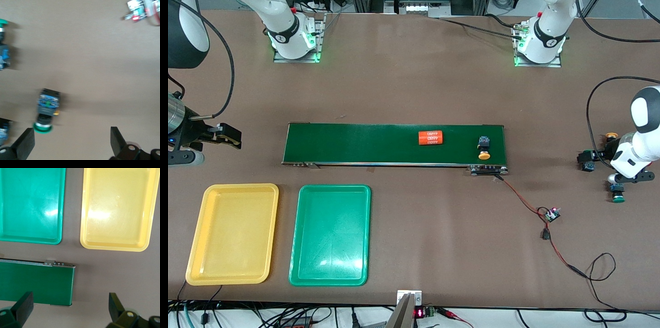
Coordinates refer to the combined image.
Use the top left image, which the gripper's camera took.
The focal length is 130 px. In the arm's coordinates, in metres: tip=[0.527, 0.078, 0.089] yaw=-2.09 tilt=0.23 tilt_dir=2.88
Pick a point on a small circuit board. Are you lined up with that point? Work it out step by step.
Small circuit board: pixel (143, 10)
Where the gripper would land: (73, 97)
Offset right in the image ≈ 0.124 m
Offset up in the image ≈ 0.154 m
Image right, in the arm's axes = (cos(yaw), sin(yaw)) = (cos(-2.09), sin(-2.09)) = (-0.496, -0.868)
Image up, in the arm's axes = (-sin(yaw), cos(yaw)) = (0.868, -0.496)
Move = offset right * image right + offset up * image up = 0.124 * (-0.496, -0.868) + 0.154 * (0.868, -0.496) = (0.072, -0.184) m
New position = tip + move = (0.527, 0.078) + (0.072, -0.184) = (0.599, -0.106) m
Distance to move = sqrt(0.072^2 + (-0.184)^2) = 0.198 m
Lined up (within 0.02 m)? 0.198 >= 0.02, so no
